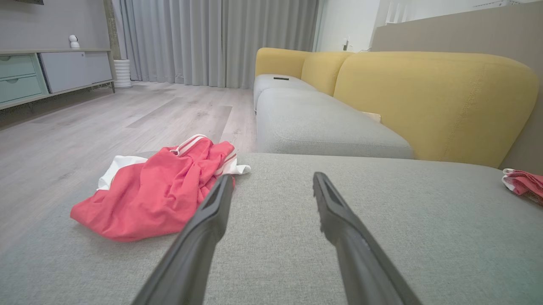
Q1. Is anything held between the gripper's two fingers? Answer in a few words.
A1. No, nothing is held.

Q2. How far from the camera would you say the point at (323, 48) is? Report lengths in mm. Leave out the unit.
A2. 2916

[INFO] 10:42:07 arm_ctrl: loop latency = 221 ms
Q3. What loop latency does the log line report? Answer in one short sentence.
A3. The log line reports a loop latency of 221 ms.

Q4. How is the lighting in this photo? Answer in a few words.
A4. Bright, soft and even.

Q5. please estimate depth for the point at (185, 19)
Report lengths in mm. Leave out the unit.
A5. 3138

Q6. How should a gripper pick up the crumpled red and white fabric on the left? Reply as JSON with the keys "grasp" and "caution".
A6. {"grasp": "pinch a raised fold of the fabric and lift slowly", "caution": "avoid pinching the sofa cover underneath"}

